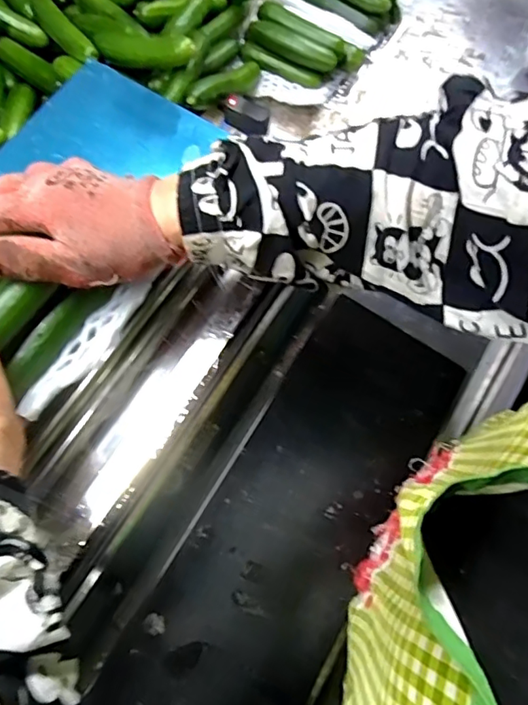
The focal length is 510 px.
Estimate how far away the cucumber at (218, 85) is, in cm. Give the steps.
Endpoints: (185, 100), (260, 73)
Real size ≈ 9.5 cm
Apparent size = √((260 - 185)² + (100 - 73)²) = 80 px
Depth = focal length × real size / apparent size = 510 × 9.5 / 80 = 60.6 cm
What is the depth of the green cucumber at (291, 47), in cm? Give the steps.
Endpoints: (249, 25), (335, 68)
Real size ≈ 12.0 cm
Apparent size = √((335 - 249)² + (68 - 25)²) = 96 px
Depth = focal length × real size / apparent size = 510 × 12.0 / 96 = 63.8 cm
